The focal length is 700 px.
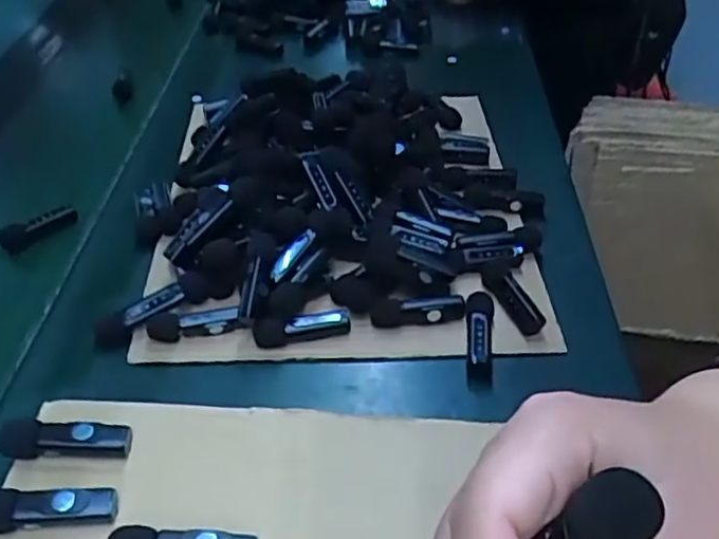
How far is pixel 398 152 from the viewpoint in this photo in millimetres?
588

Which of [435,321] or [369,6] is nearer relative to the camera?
[435,321]

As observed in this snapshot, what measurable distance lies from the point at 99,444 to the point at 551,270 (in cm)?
33.8

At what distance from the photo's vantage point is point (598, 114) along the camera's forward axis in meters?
0.776

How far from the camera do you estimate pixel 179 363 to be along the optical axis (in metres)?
0.459

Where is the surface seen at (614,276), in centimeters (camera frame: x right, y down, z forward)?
(27.3, 0.7, 75.7)

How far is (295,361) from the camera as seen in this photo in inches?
18.15

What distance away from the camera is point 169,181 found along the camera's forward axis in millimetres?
593

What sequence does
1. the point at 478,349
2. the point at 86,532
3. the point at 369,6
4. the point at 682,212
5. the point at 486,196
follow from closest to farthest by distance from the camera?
1. the point at 86,532
2. the point at 478,349
3. the point at 486,196
4. the point at 682,212
5. the point at 369,6

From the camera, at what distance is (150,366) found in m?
0.456

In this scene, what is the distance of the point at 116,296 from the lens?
0.502 meters

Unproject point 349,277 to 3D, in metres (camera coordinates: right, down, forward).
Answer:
(-0.007, 0.006, 0.495)

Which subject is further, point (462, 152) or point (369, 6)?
point (369, 6)

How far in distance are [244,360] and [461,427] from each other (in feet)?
0.525

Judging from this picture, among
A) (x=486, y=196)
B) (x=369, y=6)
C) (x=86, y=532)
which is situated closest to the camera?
(x=86, y=532)

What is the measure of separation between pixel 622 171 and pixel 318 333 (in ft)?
1.451

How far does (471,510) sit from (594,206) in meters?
0.633

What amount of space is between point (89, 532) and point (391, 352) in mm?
220

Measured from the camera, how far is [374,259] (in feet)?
1.644

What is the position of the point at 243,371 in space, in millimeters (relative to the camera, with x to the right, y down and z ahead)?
(-77, 67, 457)

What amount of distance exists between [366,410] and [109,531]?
172 mm

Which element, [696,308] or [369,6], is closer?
[696,308]

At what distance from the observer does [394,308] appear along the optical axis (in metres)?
0.480
